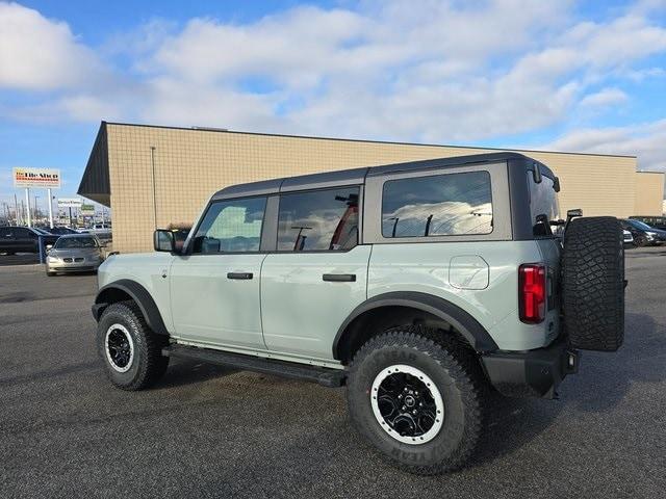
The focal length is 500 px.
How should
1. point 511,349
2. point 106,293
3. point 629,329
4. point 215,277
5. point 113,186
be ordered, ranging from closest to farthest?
point 511,349
point 215,277
point 106,293
point 629,329
point 113,186

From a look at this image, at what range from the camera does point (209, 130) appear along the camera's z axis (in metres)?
22.9

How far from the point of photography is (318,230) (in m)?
3.82

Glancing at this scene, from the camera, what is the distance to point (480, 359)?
3023 mm

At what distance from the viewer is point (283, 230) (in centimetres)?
401

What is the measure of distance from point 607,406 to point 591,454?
39.3 inches

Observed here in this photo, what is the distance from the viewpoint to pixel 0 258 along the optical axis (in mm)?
26156

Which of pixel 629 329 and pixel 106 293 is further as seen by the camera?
pixel 629 329

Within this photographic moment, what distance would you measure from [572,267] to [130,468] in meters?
3.06

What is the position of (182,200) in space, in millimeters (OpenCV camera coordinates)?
(-6681, -2196, 22062)

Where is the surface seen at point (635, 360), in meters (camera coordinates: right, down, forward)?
(3.29, 1.21, 5.41)

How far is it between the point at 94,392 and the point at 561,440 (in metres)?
4.05

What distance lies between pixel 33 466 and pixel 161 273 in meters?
1.86

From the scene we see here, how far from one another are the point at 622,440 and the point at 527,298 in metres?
1.54

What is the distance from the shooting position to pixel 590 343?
118 inches

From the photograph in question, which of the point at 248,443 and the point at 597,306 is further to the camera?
the point at 248,443

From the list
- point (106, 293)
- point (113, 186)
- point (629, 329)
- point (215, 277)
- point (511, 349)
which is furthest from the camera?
point (113, 186)

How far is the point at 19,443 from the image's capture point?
3588 millimetres

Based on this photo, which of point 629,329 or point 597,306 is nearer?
point 597,306

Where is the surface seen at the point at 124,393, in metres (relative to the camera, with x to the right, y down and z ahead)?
(-1.96, 1.36, 4.68)

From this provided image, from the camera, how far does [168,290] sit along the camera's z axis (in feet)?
15.0

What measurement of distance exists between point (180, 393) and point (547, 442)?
3.15 m

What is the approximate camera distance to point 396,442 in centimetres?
317
